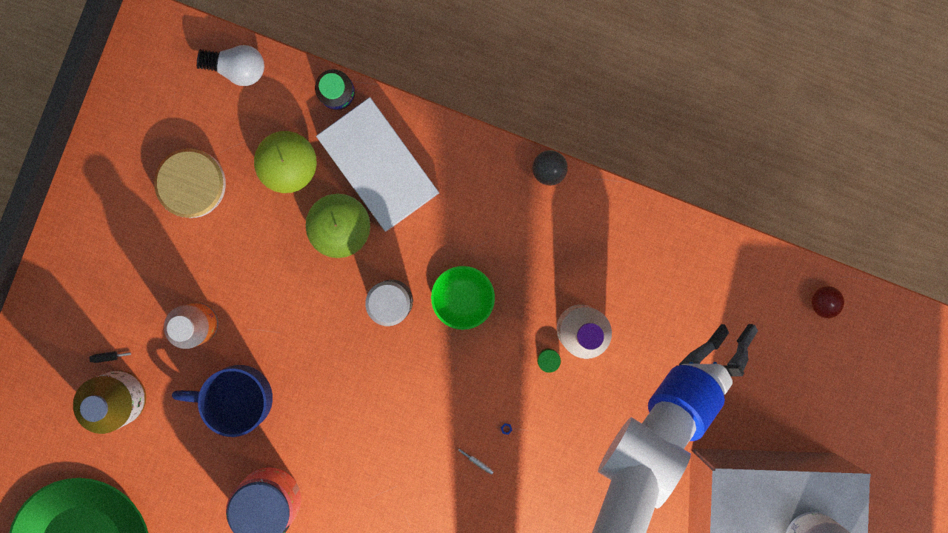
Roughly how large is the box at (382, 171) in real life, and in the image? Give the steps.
Real span ≈ 14.4 cm
Edge pixels: (343, 117), (412, 212)
Apparent span = sqrt((412 - 343)^2 + (212 - 117)^2) = 117 px
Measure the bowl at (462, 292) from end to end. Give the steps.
Real span ≈ 7.8 cm
Edge pixels: (462, 266), (462, 329)
Apparent span = 329 - 266 = 63 px
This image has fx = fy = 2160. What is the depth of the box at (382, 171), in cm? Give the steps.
Depth = focal length * real span / apparent span = 2160 * 14.4 / 117 = 265.8 cm
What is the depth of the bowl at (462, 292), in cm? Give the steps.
Depth = focal length * real span / apparent span = 2160 * 7.8 / 63 = 267.4 cm
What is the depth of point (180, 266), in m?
2.68
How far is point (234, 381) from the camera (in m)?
2.68
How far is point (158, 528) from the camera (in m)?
2.69
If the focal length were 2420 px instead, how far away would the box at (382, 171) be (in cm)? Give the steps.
Depth = focal length * real span / apparent span = 2420 * 14.4 / 117 = 297.8 cm
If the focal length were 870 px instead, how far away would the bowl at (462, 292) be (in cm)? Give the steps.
Depth = focal length * real span / apparent span = 870 * 7.8 / 63 = 107.7 cm
